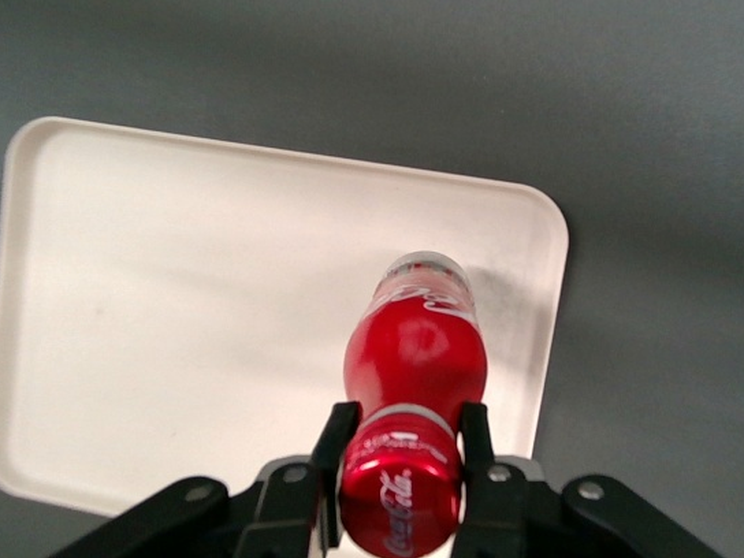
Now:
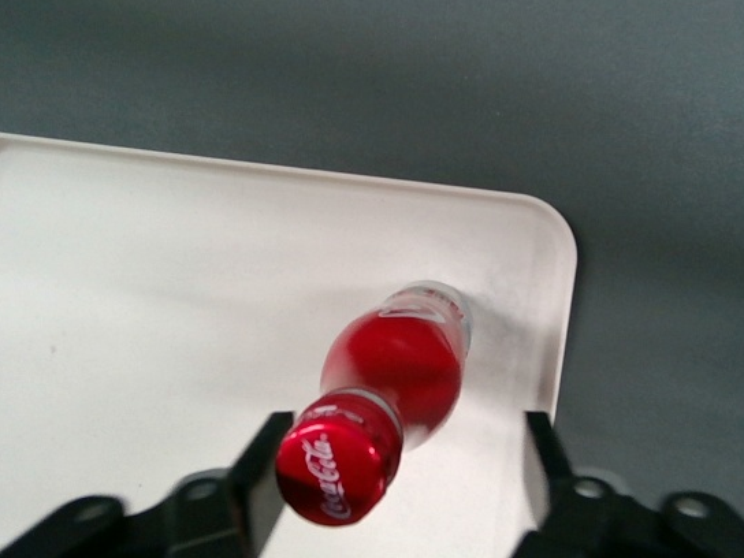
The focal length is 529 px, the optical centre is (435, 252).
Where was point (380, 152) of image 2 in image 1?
[395, 143]
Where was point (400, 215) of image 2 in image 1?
[411, 200]
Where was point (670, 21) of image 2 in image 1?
[660, 31]
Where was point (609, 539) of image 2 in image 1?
on the gripper
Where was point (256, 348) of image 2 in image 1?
[279, 315]
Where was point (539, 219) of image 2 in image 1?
[536, 207]
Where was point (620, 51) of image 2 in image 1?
[614, 57]
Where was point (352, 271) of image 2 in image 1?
[367, 249]
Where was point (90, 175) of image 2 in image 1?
[135, 157]
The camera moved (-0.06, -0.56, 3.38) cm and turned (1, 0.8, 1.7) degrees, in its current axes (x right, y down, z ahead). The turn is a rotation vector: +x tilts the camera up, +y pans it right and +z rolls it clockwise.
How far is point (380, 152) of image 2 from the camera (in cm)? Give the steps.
Same point in image 1: (395, 143)
Lens distortion: small
Without the rotation = (395, 143) rotated by (-1, -0.8, -1.7) degrees = (385, 154)
Parallax in x = 385 - 380 = 5 px, too small to triangulate
Depth: about 29.1 cm
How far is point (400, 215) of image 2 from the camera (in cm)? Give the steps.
Same point in image 1: (411, 200)
Lens distortion: small
Without the rotation = (411, 200) rotated by (-1, -0.8, -1.7) degrees = (402, 210)
Parallax in y = 210 - 215 = -5 px, too small to triangulate
Depth: about 29.1 cm
